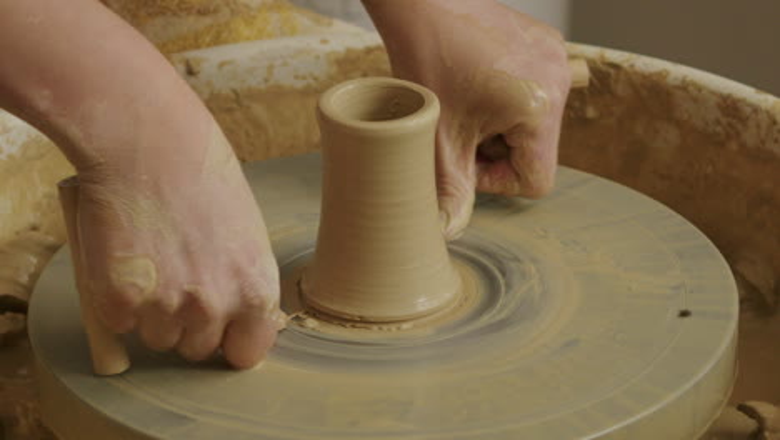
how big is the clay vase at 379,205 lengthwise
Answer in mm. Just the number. 116
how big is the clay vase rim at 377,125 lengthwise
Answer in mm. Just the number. 57
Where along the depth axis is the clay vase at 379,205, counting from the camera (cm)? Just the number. 81
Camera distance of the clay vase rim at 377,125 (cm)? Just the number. 79
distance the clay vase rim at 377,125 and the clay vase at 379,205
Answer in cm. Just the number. 4
